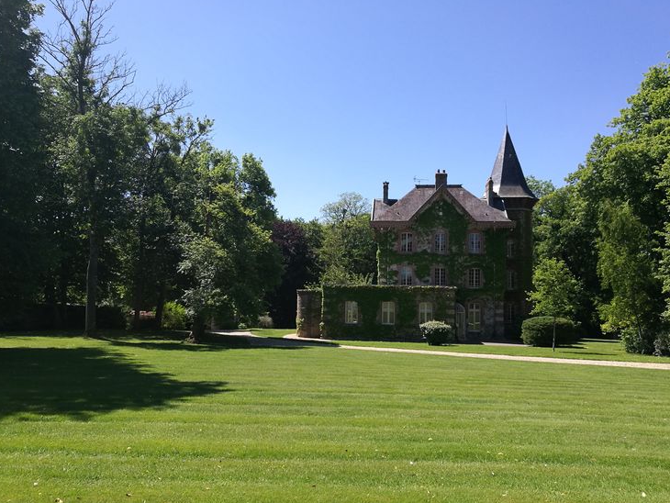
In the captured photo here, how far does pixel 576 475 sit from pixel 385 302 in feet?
104

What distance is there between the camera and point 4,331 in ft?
114

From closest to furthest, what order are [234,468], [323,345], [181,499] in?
[181,499], [234,468], [323,345]

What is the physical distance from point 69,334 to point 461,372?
993 inches

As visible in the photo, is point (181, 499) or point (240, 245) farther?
point (240, 245)

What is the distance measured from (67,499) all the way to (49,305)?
38.4 metres

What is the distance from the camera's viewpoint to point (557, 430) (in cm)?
856

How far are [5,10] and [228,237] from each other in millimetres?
15495

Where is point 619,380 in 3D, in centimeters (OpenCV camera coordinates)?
(835, 379, 1592)

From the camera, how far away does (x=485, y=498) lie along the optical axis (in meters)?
5.39

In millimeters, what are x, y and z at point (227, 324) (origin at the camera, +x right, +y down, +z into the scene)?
(-9226, 6251, 47141)

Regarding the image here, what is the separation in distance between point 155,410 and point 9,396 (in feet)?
11.2

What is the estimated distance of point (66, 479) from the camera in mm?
5790

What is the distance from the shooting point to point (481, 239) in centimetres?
4089

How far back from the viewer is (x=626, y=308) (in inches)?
1179

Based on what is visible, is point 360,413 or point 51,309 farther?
point 51,309

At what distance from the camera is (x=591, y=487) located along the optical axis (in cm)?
583

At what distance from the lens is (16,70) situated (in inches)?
795

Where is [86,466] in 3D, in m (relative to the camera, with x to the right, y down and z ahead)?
(-2.80, 2.43, 6.25)

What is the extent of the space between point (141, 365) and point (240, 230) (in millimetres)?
16118

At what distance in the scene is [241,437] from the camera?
7.66 meters

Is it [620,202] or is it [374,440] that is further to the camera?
[620,202]

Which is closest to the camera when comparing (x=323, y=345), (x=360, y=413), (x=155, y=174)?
(x=360, y=413)
